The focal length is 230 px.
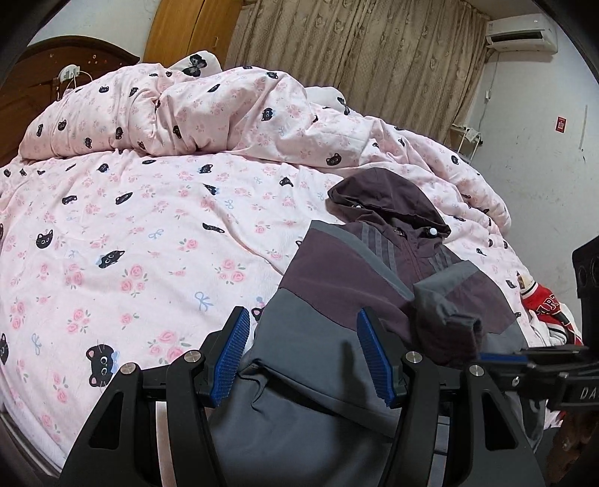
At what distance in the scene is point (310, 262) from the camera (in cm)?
19.9

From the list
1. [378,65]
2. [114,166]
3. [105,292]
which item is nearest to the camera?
[105,292]

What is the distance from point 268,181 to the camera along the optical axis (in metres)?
0.381

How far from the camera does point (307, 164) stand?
17.09 inches

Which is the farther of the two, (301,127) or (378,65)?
(378,65)

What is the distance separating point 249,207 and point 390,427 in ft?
0.964

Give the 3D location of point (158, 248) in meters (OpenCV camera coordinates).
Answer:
(-0.143, -0.004, 0.201)

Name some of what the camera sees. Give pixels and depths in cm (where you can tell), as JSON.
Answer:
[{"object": "red garment", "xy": [547, 307]}, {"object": "pink bed", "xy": [131, 232], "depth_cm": 20.9}]

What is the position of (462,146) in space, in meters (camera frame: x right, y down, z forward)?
(1.454, -0.961, 1.525)

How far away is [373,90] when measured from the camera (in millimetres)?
1568

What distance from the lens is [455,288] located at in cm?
20.8

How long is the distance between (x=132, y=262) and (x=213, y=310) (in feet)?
0.307

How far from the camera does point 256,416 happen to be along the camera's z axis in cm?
10.2

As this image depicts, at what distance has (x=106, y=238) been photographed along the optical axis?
19.0 centimetres

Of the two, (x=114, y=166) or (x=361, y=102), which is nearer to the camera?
(x=114, y=166)

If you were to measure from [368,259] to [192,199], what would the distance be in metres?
0.238

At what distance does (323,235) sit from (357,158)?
283mm

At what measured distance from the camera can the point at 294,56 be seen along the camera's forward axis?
1.438 m
